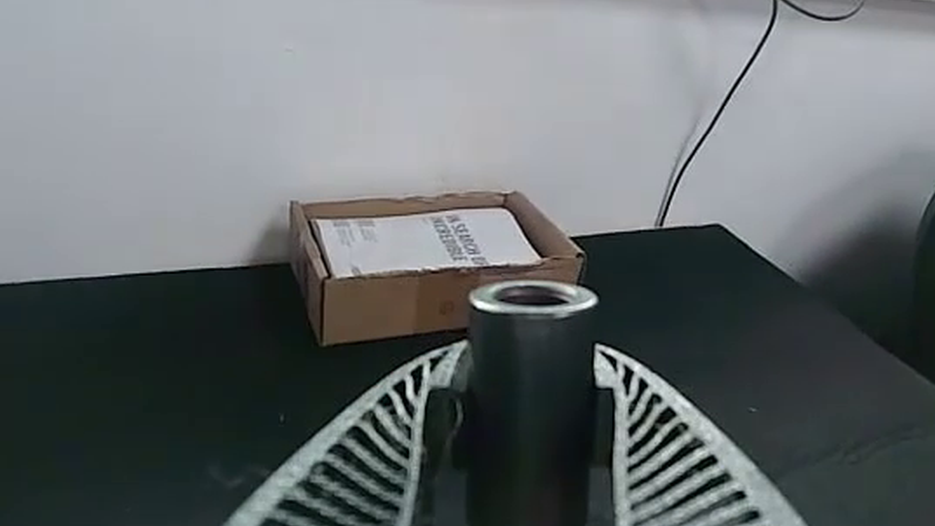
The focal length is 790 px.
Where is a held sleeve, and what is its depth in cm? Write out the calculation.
Location: (531, 429)
Edge pixels: (461, 407), (596, 419)
Apparent size = sqrt((596 - 461)^2 + (419 - 407)^2) = 136 px
Real size ≈ 2.2 cm
Depth = focal length * real size / apparent size = 790 * 2.2 / 136 = 12.8 cm
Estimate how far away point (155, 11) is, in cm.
49.1
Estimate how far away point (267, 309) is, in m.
0.553
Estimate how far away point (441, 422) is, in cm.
11.8
